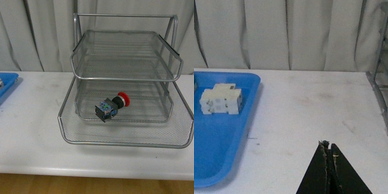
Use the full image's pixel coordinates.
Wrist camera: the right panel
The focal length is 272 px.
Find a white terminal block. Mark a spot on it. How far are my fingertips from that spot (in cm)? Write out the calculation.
Where the fingertips would meet: at (322, 143), depth: about 10.2 cm
White terminal block: at (221, 101), depth: about 54.2 cm
Ahead = object depth - fingertip depth = 54.2 - 10.2 = 44.0 cm
Right of the fingertips: about -16.4 cm
Down from the fingertips: about 0.9 cm
Total distance = sqrt(ahead^2 + right^2 + down^2) = sqrt(44.0^2 + (-16.4)^2 + 0.9^2) = 47.0 cm
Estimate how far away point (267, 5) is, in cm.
62.6
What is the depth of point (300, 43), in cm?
68.2
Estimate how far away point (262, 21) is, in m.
0.65
